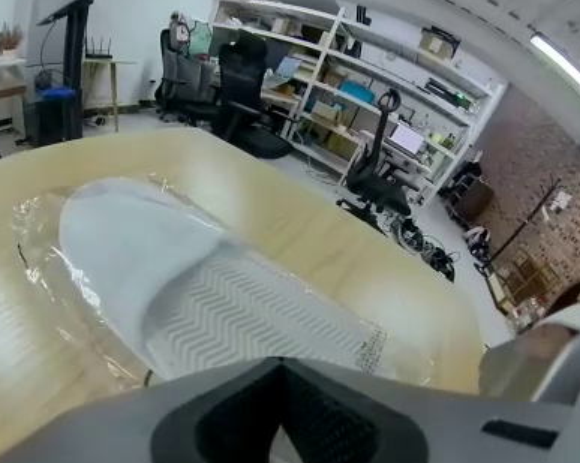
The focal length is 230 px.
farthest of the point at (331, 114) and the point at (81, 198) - the point at (331, 114)
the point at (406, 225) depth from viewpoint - 2.4 metres
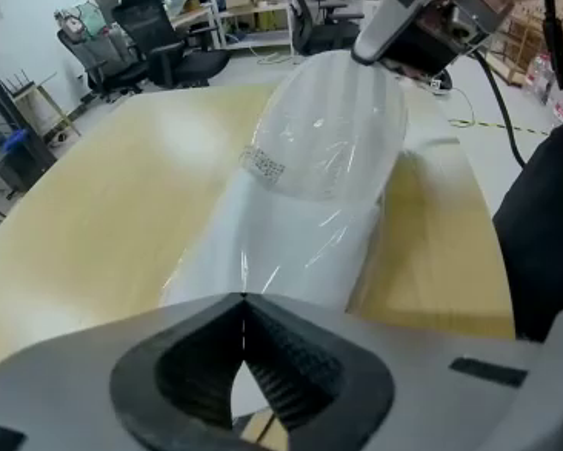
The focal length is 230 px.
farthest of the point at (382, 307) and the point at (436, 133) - the point at (436, 133)
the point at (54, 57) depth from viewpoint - 1.5 metres
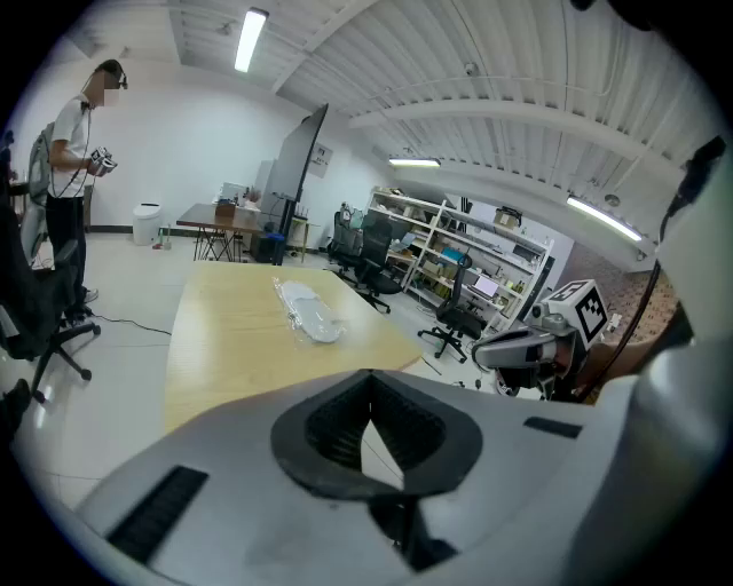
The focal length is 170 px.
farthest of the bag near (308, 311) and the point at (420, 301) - the point at (420, 301)
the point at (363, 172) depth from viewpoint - 3.6 metres
